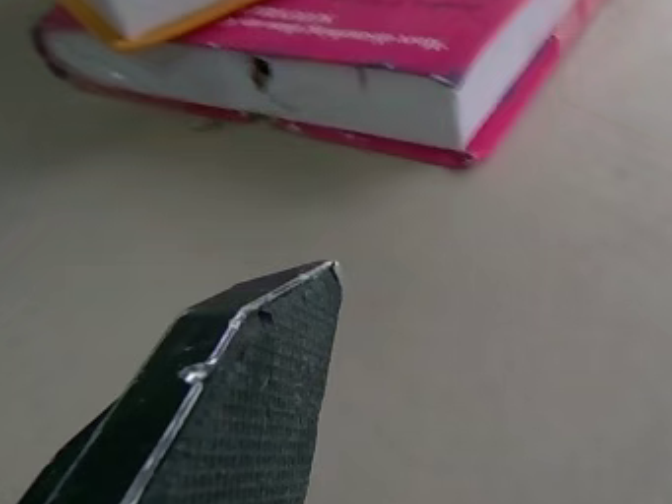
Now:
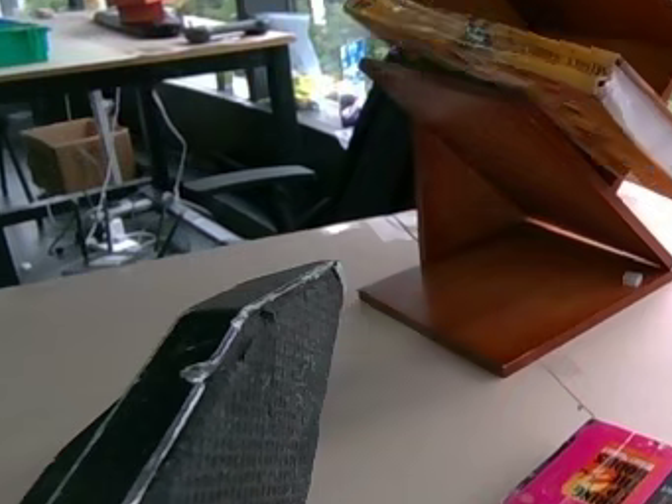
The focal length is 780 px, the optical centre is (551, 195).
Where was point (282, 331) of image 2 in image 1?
on the gripper
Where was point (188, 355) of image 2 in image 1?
on the gripper
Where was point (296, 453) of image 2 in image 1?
on the gripper
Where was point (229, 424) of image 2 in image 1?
on the gripper
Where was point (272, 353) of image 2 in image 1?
on the gripper
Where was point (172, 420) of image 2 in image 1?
on the gripper
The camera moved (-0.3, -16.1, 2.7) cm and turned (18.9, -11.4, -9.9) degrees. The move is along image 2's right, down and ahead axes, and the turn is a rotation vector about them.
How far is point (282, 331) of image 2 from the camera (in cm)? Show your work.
In image 1: it moves with the camera, so can't triangulate
Depth ≈ 8.2 cm
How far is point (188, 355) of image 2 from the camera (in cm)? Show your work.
In image 1: it moves with the camera, so can't triangulate
Depth ≈ 7.0 cm
